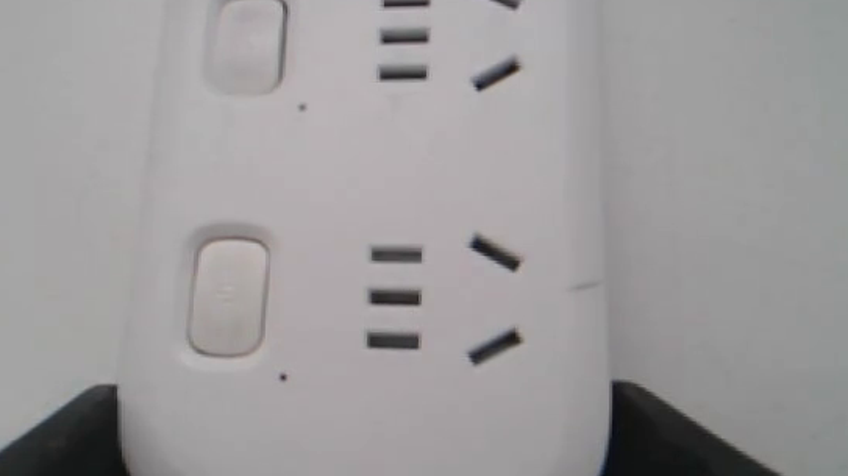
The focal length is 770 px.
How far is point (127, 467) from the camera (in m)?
0.111
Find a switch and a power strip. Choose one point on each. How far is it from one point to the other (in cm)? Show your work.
Switch: pixel (231, 266), depth: about 11.3 cm
Power strip: pixel (364, 348), depth: about 10.6 cm
Gap across the image: about 2.3 cm
Depth gap = 11.3 - 10.6 = 0.7 cm
Straight-line distance = sqrt(gap across the image^2 + depth gap^2) = sqrt(2.3^2 + 0.7^2) = 2.4 cm
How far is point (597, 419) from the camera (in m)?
0.103
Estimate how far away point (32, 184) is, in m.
0.155
